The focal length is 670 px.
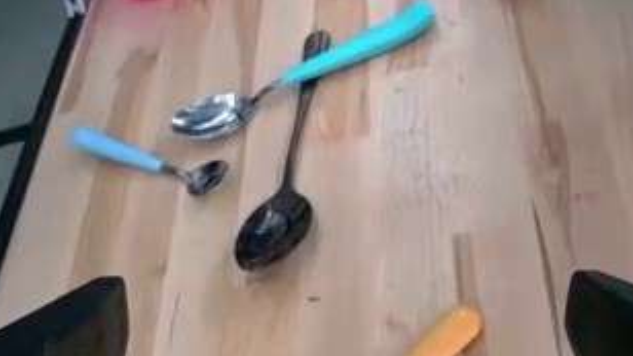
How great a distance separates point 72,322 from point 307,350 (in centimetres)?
27.9

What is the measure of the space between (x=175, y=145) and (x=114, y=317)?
0.391 meters

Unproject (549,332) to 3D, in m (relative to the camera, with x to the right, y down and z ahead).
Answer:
(0.110, 0.073, 0.315)

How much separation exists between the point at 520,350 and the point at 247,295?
154 millimetres

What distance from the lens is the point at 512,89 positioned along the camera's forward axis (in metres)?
0.405

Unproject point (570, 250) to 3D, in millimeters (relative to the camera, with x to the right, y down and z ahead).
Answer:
(126, 36, 334)

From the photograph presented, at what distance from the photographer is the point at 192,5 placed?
57.5cm

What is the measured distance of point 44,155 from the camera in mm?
528

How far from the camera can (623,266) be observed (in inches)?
12.61

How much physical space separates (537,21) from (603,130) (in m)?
0.096

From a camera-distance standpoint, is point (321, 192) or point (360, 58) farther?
point (360, 58)

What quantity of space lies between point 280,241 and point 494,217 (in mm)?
116

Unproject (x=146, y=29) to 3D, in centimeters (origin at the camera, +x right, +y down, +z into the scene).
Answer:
(-14.7, -12.8, 57.9)

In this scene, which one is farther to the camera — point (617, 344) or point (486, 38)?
point (486, 38)

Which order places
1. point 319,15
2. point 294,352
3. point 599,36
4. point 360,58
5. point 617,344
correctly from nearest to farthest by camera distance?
point 617,344, point 294,352, point 599,36, point 360,58, point 319,15

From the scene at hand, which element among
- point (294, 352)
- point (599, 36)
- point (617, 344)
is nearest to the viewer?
point (617, 344)

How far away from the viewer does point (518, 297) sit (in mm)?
330

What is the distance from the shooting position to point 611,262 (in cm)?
32.4

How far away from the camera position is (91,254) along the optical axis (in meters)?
0.448

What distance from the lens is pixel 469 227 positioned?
362 mm

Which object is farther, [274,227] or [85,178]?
[85,178]

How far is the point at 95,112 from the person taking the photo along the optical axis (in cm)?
53.7

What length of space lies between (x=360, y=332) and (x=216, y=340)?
0.278 ft
